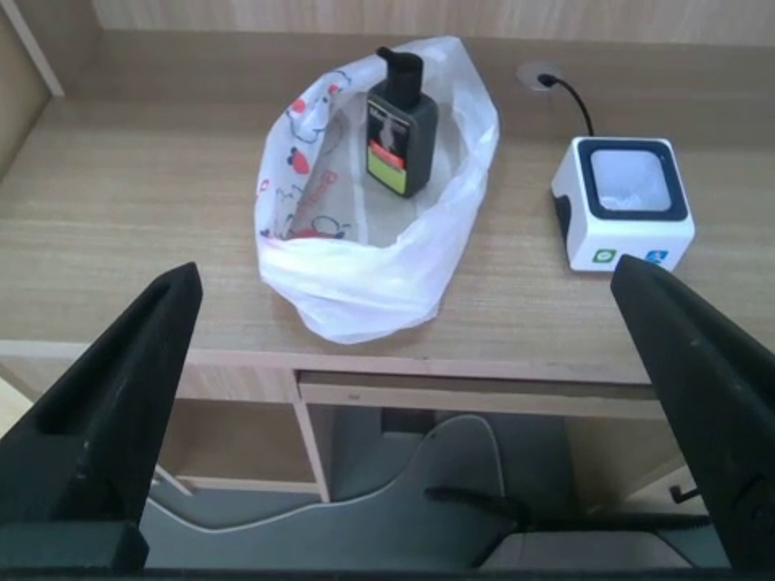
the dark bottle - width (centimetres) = 7
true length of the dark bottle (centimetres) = 13
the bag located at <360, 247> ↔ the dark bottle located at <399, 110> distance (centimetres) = 16
